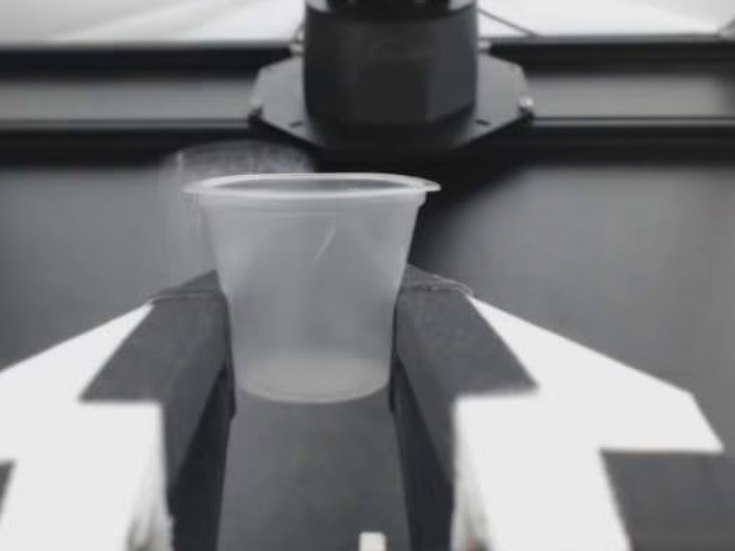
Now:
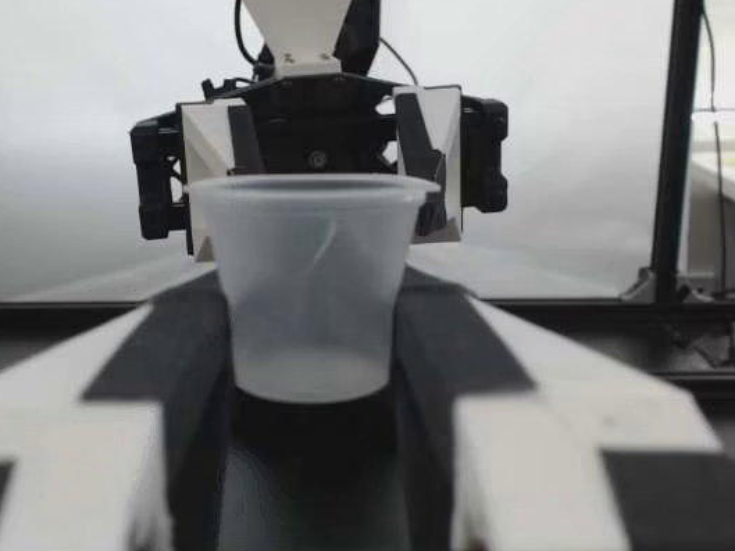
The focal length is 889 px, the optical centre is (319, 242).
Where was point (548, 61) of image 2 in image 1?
out of view
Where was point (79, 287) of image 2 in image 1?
[121, 27]
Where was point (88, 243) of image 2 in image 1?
out of view
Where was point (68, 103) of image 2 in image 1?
out of view
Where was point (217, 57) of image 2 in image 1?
out of view
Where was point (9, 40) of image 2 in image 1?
out of view
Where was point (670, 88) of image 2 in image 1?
out of view
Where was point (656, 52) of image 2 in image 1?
out of view
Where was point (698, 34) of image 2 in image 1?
out of view
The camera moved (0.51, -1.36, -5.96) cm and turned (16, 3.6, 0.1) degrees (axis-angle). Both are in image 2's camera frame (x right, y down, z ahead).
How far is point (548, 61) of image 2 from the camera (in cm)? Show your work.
Match in image 1: out of view, so can't triangulate
Depth ≈ 85.1 cm
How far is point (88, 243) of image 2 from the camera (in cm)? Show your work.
Match in image 1: out of view, so can't triangulate
Depth ≈ 93.4 cm
